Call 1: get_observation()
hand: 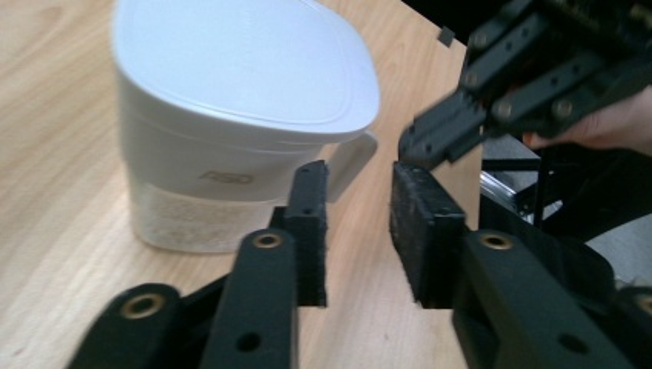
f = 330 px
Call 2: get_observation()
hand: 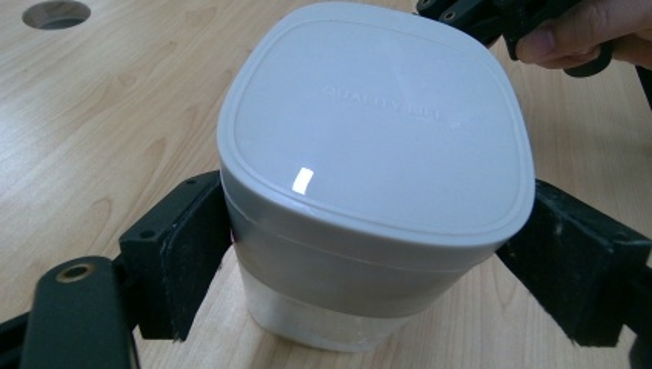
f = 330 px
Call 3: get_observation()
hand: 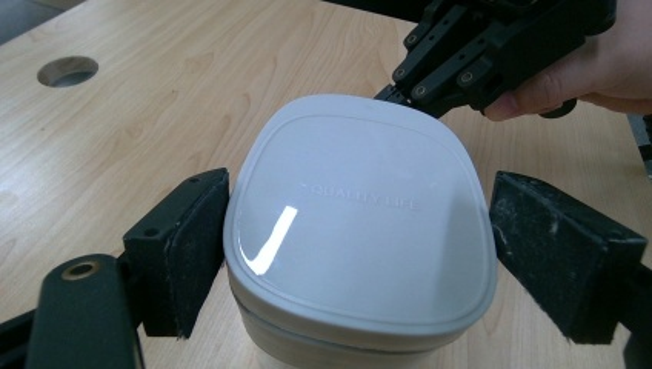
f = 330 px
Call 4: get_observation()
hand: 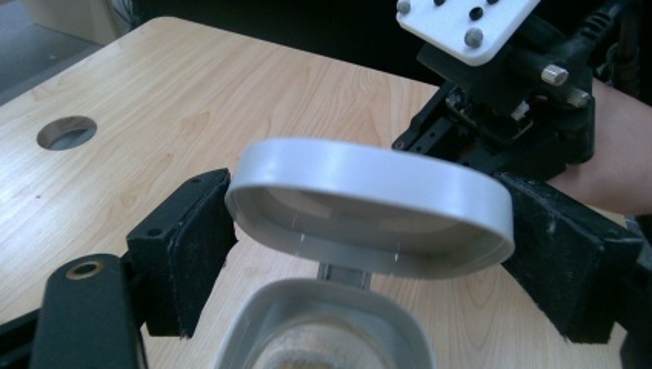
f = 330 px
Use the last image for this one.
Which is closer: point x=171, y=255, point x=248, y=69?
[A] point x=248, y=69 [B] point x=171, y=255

[B] point x=171, y=255

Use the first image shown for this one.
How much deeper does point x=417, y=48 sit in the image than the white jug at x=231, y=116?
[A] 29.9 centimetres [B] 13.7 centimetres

[A] 29.9 centimetres

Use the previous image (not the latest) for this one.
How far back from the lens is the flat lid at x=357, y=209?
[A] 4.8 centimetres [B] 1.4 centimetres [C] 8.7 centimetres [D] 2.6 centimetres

[C] 8.7 centimetres

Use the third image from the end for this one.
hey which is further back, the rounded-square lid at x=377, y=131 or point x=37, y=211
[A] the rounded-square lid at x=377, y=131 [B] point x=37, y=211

[B] point x=37, y=211

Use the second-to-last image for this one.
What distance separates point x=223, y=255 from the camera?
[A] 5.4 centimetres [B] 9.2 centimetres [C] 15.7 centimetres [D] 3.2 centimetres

[B] 9.2 centimetres

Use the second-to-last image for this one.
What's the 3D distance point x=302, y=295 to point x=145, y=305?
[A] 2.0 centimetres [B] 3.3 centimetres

[B] 3.3 centimetres

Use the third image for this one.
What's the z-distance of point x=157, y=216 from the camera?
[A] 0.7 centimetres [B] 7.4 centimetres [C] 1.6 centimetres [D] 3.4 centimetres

[B] 7.4 centimetres

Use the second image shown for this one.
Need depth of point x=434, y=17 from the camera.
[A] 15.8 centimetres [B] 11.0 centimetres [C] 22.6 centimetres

[A] 15.8 centimetres

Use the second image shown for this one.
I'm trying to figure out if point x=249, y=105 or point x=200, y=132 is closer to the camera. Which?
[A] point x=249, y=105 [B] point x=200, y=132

[A] point x=249, y=105

